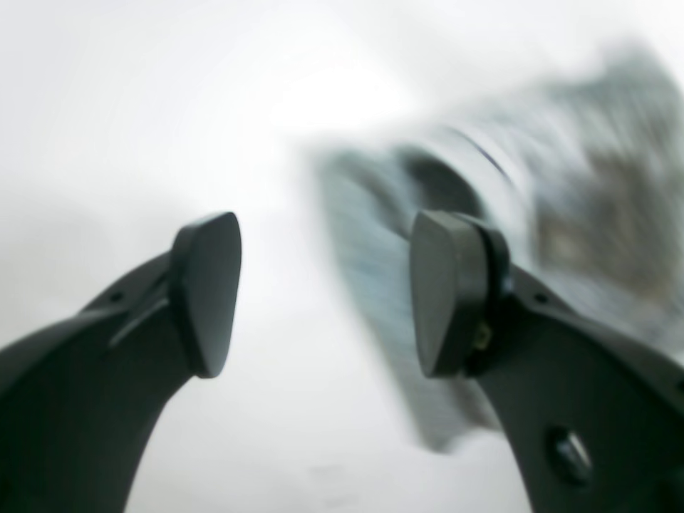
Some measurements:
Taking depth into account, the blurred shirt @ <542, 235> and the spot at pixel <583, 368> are 0.176m apart.
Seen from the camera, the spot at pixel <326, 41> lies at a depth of 0.215m.
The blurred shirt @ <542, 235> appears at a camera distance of 0.221m.
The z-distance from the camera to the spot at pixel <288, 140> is 0.206m.
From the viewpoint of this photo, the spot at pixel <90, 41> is 0.192m away.
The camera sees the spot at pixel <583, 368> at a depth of 0.064m.
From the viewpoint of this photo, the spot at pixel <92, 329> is 0.065m away.
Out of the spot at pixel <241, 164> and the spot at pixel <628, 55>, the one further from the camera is the spot at pixel <628, 55>.
